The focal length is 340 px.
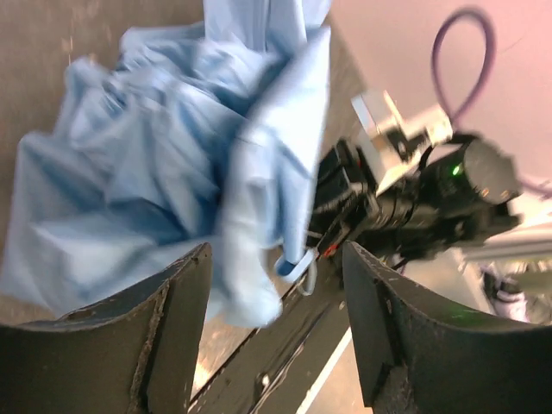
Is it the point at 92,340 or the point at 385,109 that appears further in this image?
the point at 385,109

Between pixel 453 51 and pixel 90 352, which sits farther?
pixel 453 51

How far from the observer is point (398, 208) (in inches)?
12.21

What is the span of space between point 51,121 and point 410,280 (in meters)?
0.351

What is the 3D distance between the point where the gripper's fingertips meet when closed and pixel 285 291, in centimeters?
31.5

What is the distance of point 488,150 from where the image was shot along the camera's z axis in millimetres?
292

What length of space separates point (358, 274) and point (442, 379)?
59mm

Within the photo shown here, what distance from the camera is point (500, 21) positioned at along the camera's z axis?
56.8cm

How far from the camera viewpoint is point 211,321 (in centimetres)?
37.6

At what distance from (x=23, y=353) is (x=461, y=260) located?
0.898m

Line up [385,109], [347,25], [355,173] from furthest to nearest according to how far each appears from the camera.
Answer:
[347,25], [355,173], [385,109]

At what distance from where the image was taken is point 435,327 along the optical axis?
6.2 centimetres

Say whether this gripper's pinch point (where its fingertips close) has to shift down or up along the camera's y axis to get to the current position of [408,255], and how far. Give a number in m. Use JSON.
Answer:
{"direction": "down", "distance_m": 0.051}

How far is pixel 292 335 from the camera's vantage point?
44.0 cm

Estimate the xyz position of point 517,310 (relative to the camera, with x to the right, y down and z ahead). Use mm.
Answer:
(588, 255, 833)

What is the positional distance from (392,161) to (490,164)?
0.336 ft

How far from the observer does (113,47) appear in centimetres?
37.2

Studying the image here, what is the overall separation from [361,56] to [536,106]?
0.338 metres

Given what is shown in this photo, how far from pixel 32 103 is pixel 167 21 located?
0.201 metres

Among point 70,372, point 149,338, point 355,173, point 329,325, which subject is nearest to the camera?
point 70,372

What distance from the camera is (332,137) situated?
23.28 inches

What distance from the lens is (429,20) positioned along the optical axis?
62.1cm

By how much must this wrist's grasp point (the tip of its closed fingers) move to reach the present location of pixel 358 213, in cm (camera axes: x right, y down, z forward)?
(6.9, -1.5, 14.3)

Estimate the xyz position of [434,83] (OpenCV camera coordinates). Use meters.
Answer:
(0.305, -0.249, 0.669)

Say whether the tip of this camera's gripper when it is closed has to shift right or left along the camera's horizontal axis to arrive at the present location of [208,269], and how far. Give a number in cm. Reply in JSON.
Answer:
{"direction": "left", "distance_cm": 2.9}

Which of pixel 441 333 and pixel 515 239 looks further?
pixel 515 239

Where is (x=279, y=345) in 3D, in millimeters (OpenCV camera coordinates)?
(-3, 173, 423)
